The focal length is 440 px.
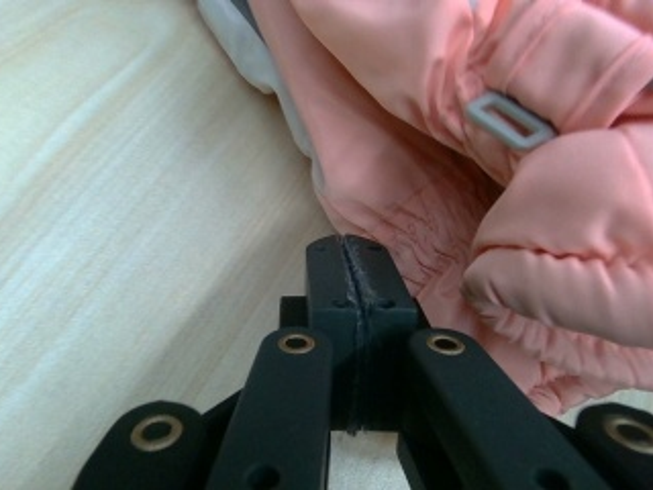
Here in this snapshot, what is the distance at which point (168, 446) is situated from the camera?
54mm

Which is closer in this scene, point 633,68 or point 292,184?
point 633,68

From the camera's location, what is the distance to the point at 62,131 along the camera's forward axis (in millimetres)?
135

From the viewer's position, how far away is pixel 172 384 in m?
0.12

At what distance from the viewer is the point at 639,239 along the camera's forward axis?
0.07 m

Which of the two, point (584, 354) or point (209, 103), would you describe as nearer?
point (584, 354)

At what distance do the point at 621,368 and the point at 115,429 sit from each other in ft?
0.29

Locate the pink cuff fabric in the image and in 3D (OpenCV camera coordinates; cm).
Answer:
(527, 184), at (3.6, -1.1, 8.2)

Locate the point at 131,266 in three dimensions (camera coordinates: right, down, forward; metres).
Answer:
(-0.057, 0.006, 0.126)

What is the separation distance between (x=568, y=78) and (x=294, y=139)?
0.09 metres

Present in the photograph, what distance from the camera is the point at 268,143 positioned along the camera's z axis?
15.4cm

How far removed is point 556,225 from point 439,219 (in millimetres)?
54

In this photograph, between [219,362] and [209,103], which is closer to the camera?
[219,362]

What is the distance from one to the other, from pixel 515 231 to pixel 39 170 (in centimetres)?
13.1

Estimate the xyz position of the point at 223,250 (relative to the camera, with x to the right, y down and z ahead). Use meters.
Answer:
(-0.032, 0.002, 0.135)

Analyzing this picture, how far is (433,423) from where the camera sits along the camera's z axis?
6.4 centimetres

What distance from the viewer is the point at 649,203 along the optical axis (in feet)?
0.23

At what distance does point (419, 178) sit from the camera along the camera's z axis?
130 mm
